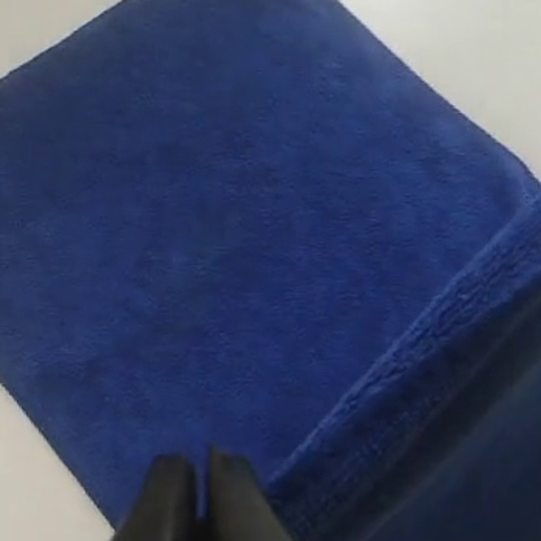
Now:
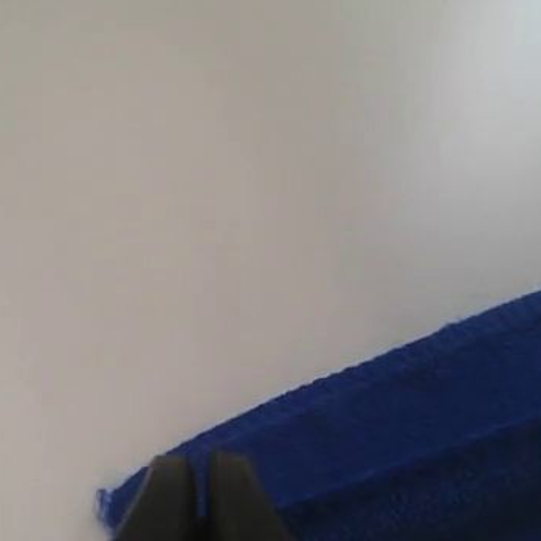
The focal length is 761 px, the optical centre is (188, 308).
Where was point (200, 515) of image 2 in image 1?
on the gripper
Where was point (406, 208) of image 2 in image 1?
[0, 20]
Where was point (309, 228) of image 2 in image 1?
out of view
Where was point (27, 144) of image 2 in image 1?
out of view
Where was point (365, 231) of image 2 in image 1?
out of view
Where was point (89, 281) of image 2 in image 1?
out of view
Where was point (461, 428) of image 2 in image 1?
[33, 113]
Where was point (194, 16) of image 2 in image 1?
out of view
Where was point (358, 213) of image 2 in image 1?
out of view
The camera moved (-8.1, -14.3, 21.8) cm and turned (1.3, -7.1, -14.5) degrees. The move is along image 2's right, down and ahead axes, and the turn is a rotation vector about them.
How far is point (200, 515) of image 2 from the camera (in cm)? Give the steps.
In image 1: it moves with the camera, so can't triangulate
Estimated depth ≈ 9.8 cm
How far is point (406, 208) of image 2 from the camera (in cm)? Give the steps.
In image 1: (0, 20)
Lens distortion: small
With the camera's turn undone = (0, 20) rotated by (-1.3, 7.1, 14.5) degrees = (171, 19)
Shift in x = 171 - 406 = -235 px
Pixels from centre = 171 - 188 = -17 px
Depth = (focal length × move right - pixels from centre × move ahead) / shift = (761 × (-8.1) - (-17) × 21.8) / (-235) = (-6164.1 - (-370.6)) / (-235) = -5793.5 / (-235) = 24.7 cm
